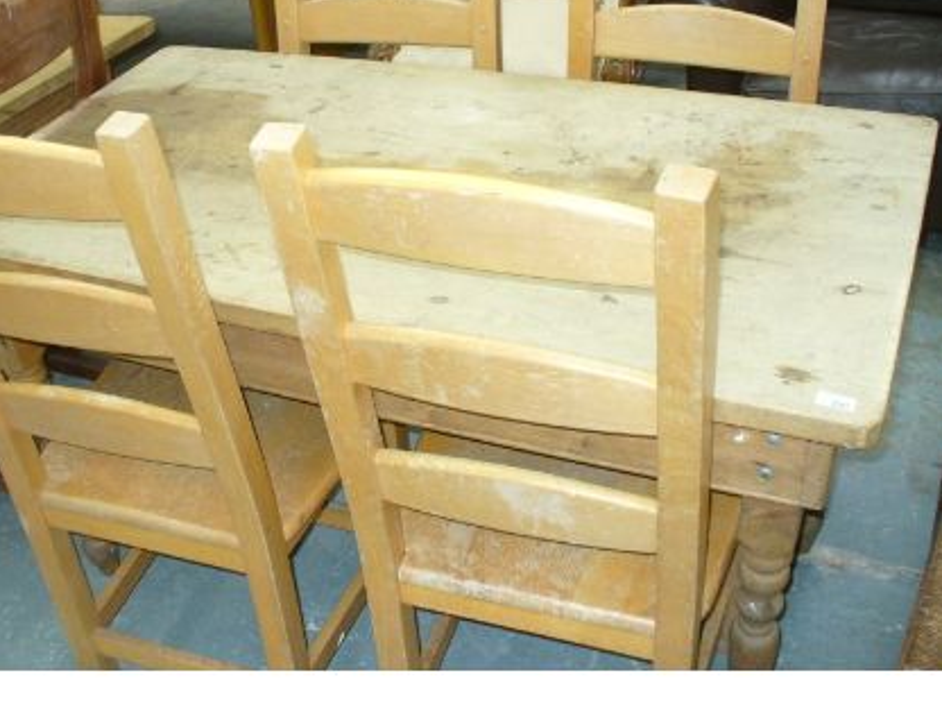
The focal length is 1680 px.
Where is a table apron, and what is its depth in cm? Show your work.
Position in the image: (617, 452)
Endpoints: (232, 356), (825, 483)
Apparent size = √((825 − 232)² + (483 − 356)²) = 606 px
Real size ≈ 79.5 cm
Distance from the camera = focal length × real size ÷ apparent size = 1680 × 79.5 ÷ 606 = 220.4 cm
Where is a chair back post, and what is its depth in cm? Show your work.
Position in the image: (202, 368)
Endpoints: (121, 114), (302, 662)
Apparent size = √((302 − 121)² + (662 − 114)²) = 577 px
Real size ≈ 75.0 cm
Distance from the camera = focal length × real size ÷ apparent size = 1680 × 75.0 ÷ 577 = 218.4 cm
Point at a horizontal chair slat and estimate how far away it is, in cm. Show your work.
Position in the image: (483, 223)
Endpoints: (311, 200), (651, 250)
Apparent size = √((651 − 311)² + (250 − 200)²) = 344 px
Real size ≈ 37.3 cm
Distance from the camera = focal length × real size ÷ apparent size = 1680 × 37.3 ÷ 344 = 182.2 cm
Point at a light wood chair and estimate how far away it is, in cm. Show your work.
Position in the image: (501, 492)
Endpoints: (293, 125), (673, 665)
Apparent size = √((673 − 293)² + (665 − 125)²) = 660 px
Real size ≈ 80.7 cm
Distance from the camera = focal length × real size ÷ apparent size = 1680 × 80.7 ÷ 660 = 205.4 cm
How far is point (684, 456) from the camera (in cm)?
199.2
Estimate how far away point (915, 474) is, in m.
3.205
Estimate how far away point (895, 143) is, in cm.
257.8
